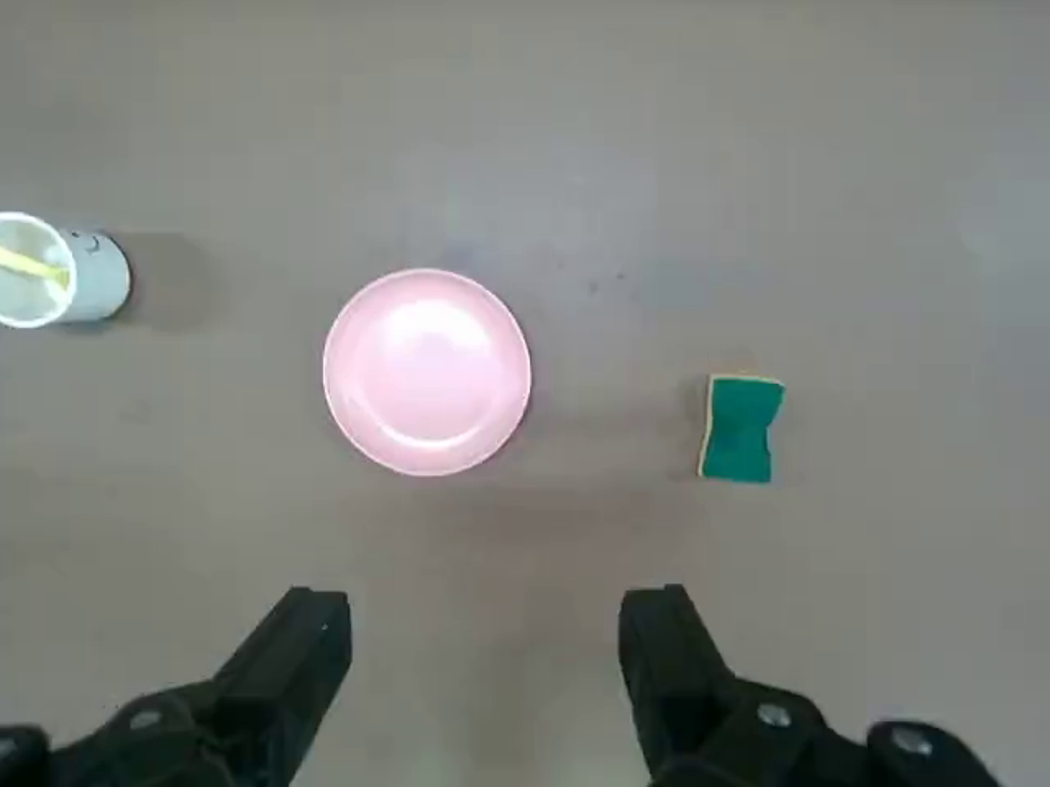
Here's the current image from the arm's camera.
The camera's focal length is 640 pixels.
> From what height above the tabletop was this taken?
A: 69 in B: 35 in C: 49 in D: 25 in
D
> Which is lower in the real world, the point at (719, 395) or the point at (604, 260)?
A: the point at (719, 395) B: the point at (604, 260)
B
